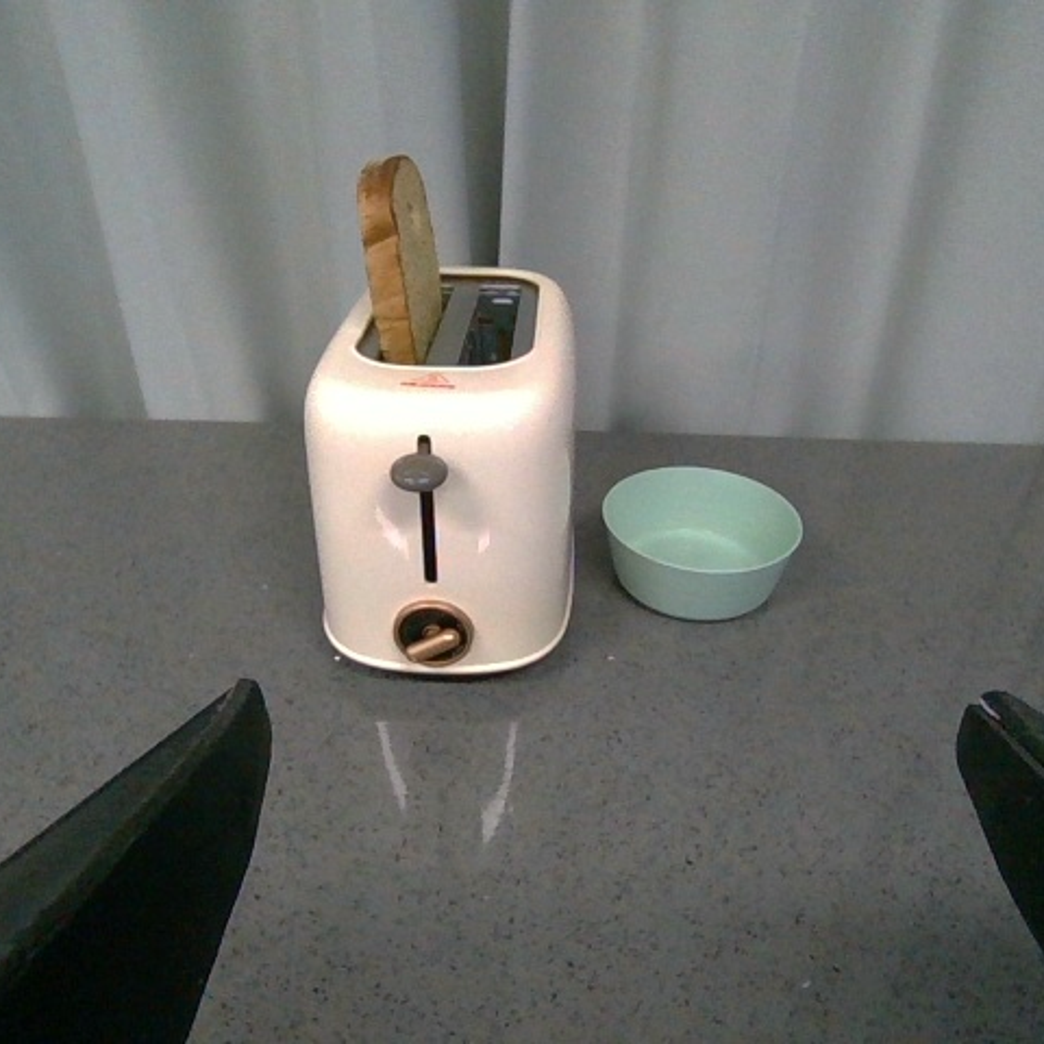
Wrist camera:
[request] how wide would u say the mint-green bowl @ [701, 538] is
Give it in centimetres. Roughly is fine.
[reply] 11 centimetres.
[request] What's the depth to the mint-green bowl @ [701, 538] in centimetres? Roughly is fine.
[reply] 58 centimetres.
